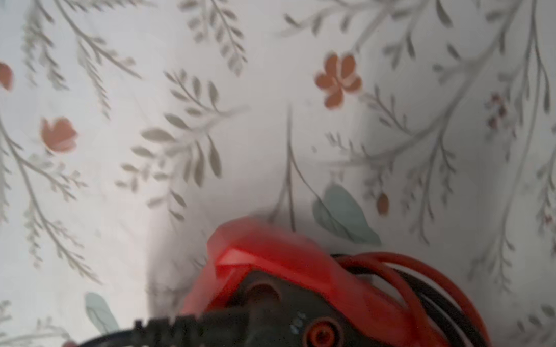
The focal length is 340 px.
Given the point at 94,142 and the point at 532,268, return the one closer to the camera. The point at 94,142
How far away from the viewer does the point at 541,286 sit? 16.0 centimetres
what depth is the point at 323,53 at 13.9 centimetres
Now find how far the point at 541,286 is from the point at 527,77. 8.6 centimetres
Tell me the distance from the viewpoint to the point at 527,77. 15.7 centimetres
